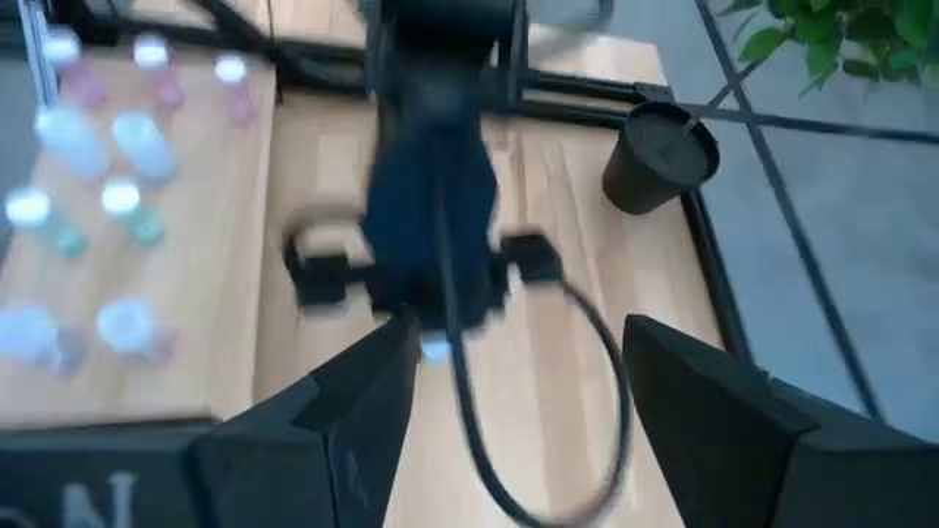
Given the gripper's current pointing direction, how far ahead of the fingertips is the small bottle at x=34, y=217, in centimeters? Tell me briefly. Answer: It's 24.1cm.
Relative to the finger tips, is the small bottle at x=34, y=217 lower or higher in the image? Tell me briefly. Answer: In the image, the small bottle at x=34, y=217 appears higher than the finger tips.
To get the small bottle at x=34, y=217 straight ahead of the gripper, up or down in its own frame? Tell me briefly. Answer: Shift down.
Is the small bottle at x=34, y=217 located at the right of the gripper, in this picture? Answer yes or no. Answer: no
